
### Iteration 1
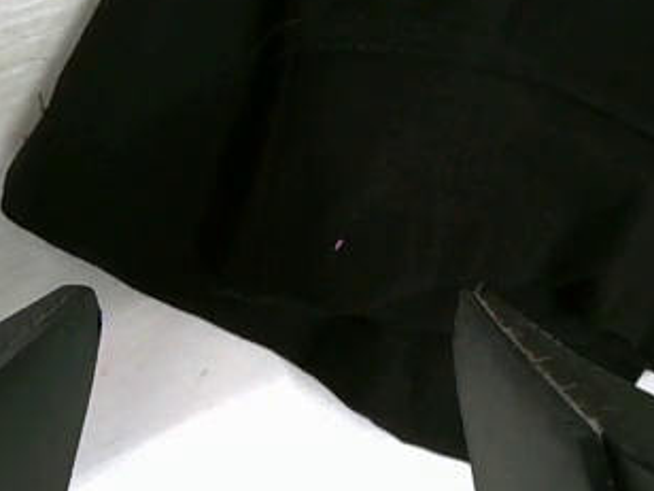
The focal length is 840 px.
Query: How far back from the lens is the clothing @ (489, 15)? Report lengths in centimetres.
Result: 21.0 cm
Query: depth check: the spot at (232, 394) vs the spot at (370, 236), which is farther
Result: the spot at (232, 394)

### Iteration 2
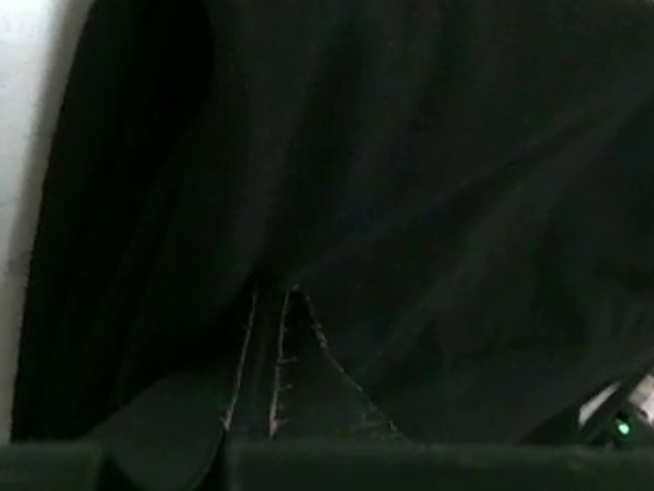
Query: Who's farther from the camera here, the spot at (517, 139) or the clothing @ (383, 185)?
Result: the spot at (517, 139)
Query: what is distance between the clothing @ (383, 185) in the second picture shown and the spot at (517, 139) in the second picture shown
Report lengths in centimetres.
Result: 5.0 cm
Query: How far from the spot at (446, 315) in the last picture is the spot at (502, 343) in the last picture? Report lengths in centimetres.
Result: 4.3 cm
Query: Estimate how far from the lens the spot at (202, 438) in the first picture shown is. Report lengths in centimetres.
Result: 25.0 cm
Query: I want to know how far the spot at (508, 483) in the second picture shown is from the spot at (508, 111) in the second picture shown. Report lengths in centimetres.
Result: 15.9 cm
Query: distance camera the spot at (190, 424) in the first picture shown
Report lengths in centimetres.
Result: 24.5 cm
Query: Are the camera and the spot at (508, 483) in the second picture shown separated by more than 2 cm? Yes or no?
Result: yes
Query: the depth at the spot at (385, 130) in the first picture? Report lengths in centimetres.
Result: 19.8 cm
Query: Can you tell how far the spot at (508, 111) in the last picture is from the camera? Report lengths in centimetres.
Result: 18.4 cm
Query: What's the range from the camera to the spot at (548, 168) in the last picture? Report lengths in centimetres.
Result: 21.5 cm
